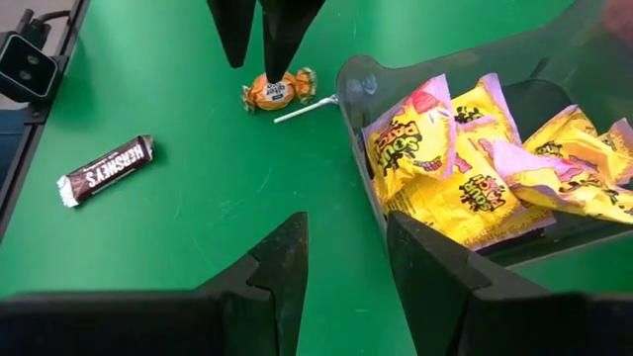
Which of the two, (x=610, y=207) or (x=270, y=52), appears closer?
(x=610, y=207)

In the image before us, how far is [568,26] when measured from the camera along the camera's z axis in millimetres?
217

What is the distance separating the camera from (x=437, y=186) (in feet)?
0.648

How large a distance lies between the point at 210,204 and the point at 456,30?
267 millimetres

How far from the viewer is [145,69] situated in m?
0.318

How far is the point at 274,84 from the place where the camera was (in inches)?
10.40

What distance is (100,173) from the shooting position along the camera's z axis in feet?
0.883

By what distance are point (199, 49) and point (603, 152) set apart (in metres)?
0.339

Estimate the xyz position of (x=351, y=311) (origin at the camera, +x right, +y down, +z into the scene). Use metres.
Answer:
(0.025, 0.092, 0.218)

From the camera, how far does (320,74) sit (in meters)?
0.292

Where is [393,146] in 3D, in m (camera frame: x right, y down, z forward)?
(0.049, -0.019, 0.203)

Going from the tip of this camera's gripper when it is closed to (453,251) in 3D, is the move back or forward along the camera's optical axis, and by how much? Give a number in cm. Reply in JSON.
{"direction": "back", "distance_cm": 3.1}

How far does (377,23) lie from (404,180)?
183mm

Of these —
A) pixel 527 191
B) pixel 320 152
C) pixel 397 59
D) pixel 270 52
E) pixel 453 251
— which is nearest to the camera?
pixel 453 251

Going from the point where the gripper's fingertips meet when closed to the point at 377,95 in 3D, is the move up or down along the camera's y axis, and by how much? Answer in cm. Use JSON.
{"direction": "up", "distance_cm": 7.6}

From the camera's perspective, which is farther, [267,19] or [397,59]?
[397,59]

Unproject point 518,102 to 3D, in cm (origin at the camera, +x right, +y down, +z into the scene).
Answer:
(16.5, -6.0, 25.8)

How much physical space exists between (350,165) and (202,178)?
12.3 cm

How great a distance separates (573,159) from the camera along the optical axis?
0.667 ft

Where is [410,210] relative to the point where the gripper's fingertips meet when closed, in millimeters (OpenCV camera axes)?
(50, 3, 95)

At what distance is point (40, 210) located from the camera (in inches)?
10.78

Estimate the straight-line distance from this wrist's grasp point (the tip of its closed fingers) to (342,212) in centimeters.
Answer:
13.5

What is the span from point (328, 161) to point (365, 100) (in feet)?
0.190

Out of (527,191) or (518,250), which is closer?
(527,191)

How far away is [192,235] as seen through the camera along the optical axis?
9.87 inches

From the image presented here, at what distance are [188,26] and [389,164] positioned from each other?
0.266 m

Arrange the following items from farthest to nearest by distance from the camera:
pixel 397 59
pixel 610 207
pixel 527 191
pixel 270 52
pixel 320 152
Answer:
1. pixel 397 59
2. pixel 320 152
3. pixel 270 52
4. pixel 527 191
5. pixel 610 207
